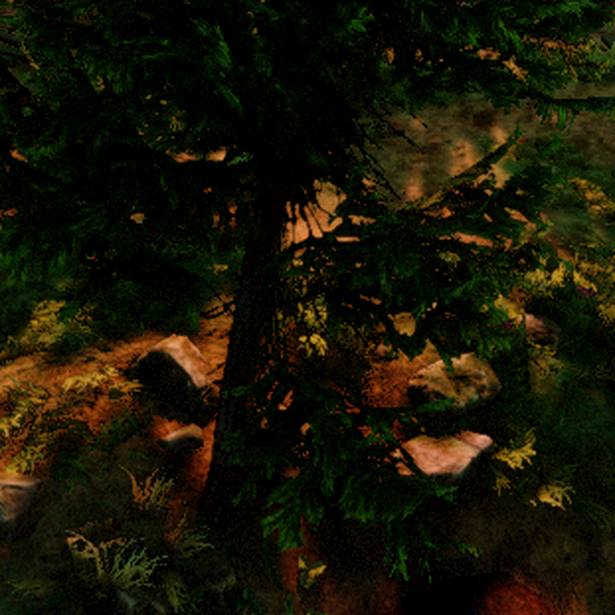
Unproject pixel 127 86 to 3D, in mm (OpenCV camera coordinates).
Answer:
(-395, -481, 1442)

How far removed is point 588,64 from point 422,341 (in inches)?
42.4

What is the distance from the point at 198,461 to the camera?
3.20m

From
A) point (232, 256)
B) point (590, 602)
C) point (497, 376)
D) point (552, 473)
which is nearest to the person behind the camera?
point (590, 602)

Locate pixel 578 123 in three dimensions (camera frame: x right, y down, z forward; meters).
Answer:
(3.16, -2.10, 7.41)

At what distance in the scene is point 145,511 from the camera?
2786 millimetres

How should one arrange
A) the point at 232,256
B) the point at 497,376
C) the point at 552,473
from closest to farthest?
the point at 552,473
the point at 497,376
the point at 232,256

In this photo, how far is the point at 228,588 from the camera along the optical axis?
9.02ft

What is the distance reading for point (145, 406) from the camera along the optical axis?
3397 millimetres

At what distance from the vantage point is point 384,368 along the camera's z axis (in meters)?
3.89

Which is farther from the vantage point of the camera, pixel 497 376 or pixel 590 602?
pixel 497 376

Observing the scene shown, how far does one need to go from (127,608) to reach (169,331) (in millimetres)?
1701

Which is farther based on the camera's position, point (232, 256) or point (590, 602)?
point (232, 256)

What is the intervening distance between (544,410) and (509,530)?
2.81 feet

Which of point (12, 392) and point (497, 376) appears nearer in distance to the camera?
point (12, 392)

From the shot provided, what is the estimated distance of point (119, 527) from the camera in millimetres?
2779

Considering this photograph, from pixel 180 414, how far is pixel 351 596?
1285 millimetres

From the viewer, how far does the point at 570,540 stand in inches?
132

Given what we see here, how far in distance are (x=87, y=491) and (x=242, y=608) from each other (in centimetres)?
89

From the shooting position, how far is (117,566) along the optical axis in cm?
256

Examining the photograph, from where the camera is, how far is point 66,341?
377 cm

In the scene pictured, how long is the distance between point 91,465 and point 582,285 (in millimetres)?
3649

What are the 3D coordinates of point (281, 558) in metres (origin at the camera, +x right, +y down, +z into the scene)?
(-0.12, 1.21, 2.96)
